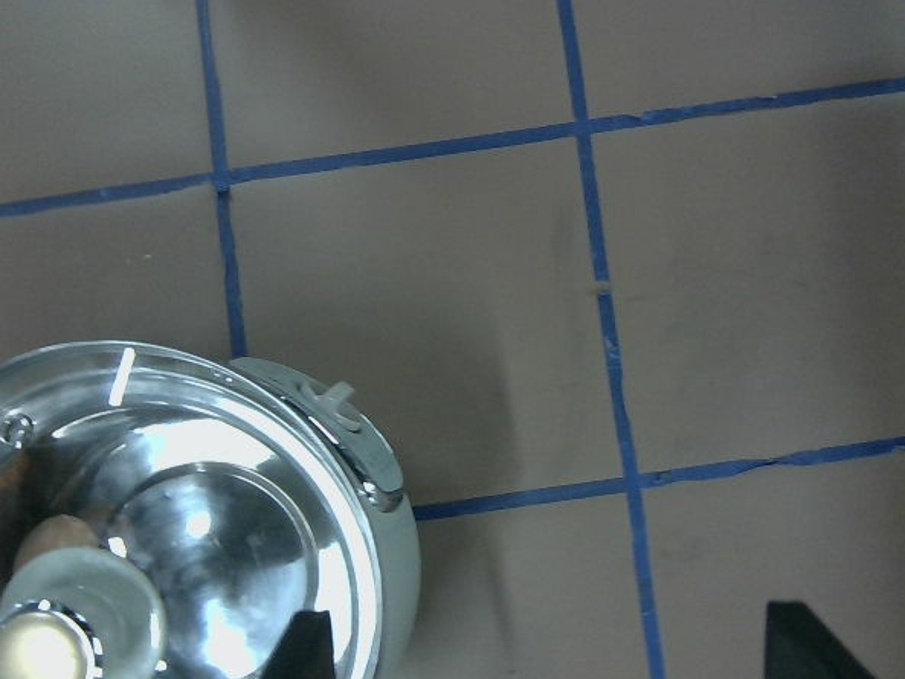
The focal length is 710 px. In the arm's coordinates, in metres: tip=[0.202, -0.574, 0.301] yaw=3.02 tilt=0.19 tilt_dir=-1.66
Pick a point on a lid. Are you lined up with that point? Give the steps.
Lid: pixel (199, 478)
Spot straight below the gripper: (515, 499)
Offset right in the image ≈ -0.186 m
Offset up in the image ≈ 0.019 m
Image right, in the arm's axes = (cos(yaw), sin(yaw)) = (cos(3.02), sin(3.02)) = (-0.993, 0.121)
Image up, in the arm's axes = (-sin(yaw), cos(yaw)) = (-0.121, -0.993)
Move = offset right × image right + offset up × image up = -0.186 × (-0.993, 0.121) + 0.019 × (-0.121, -0.993) = (0.182, -0.041) m
New position = tip + move = (0.202, -0.574) + (0.182, -0.041) = (0.384, -0.615) m
Distance to move = √(0.182² + (-0.041)²) = 0.187 m
Lined up (within 0.02 m)? 0.187 ≥ 0.02, so no
